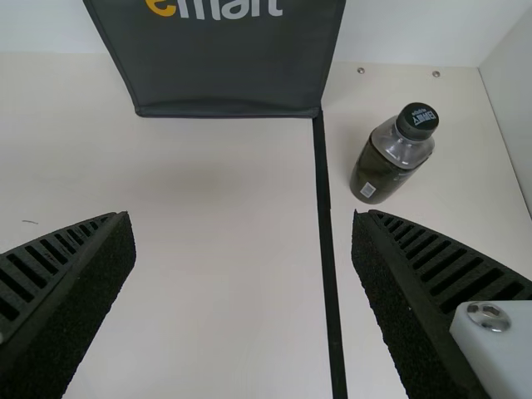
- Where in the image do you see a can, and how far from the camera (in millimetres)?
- There isn't a can in this view.
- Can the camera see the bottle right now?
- Yes.
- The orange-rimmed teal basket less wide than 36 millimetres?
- This photo doesn't show any orange-rimmed teal basket.
